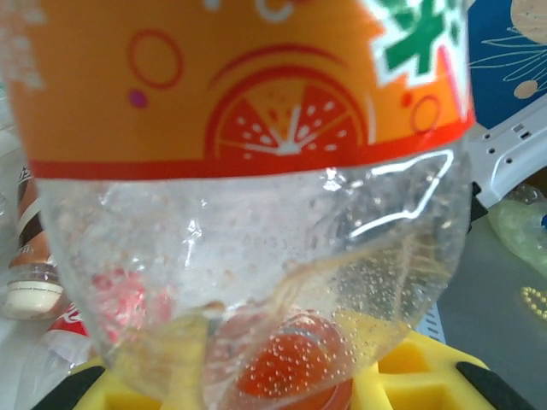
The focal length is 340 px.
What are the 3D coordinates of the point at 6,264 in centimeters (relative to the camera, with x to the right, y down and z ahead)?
(-19.3, 4.3, 24.0)

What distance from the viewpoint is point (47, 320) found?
23.0 centimetres

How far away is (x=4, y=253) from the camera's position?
244 mm

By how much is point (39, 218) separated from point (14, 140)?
0.124 m

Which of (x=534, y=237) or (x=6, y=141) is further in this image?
(x=534, y=237)

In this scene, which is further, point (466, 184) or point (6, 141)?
point (466, 184)

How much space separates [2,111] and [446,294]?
0.560m

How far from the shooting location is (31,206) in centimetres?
23.1

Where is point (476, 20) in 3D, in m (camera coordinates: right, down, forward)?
(0.299, -0.271, 0.492)

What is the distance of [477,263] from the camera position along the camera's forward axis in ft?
1.737

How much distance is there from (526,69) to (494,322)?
38.0 centimetres

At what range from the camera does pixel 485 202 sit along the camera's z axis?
344 mm

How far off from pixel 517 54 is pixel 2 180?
66.2 centimetres

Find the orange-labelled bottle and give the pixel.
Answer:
(257, 111)

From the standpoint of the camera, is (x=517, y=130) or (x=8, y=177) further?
(x=517, y=130)

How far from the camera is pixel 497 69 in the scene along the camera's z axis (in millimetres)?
527

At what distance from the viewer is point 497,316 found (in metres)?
0.467

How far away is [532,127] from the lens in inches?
12.23
